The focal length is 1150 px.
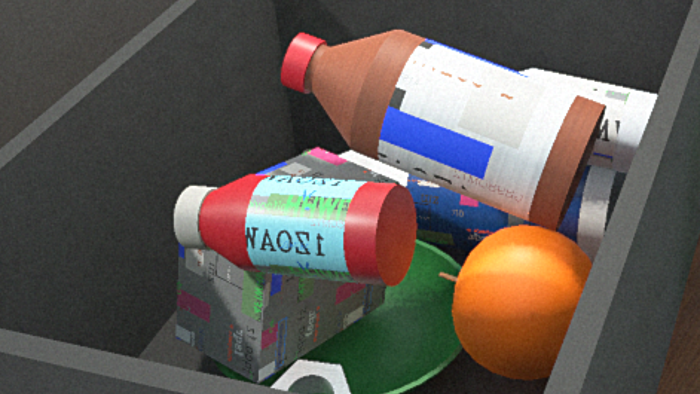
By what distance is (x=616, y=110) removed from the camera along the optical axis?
63.6 cm

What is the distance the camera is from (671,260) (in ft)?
1.923

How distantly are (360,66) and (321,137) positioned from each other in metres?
0.238

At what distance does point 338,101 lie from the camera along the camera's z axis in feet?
1.945

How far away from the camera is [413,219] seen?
52.3 centimetres

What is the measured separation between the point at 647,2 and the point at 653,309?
211 millimetres

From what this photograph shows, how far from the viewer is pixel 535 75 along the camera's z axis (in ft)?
2.162

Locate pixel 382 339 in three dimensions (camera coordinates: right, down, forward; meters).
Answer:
(0.019, 0.082, 0.659)

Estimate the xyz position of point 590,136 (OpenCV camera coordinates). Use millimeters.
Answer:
(117, -30, 559)

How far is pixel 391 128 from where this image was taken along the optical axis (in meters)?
0.578

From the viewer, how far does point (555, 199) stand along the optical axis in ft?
1.836

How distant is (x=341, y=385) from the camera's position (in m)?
0.563

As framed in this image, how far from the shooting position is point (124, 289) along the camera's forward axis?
2.132 feet

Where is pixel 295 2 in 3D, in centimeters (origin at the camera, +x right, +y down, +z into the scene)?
(-3.6, -12.9, 76.4)
